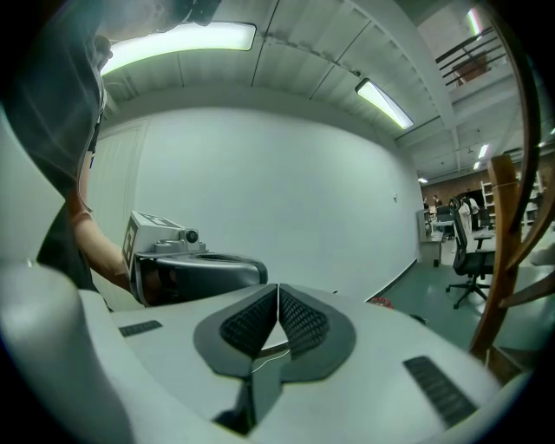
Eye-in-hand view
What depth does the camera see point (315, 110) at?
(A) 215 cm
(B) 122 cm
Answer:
B
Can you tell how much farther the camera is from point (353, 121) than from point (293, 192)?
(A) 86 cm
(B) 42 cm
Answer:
B
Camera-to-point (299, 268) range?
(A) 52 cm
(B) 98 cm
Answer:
B
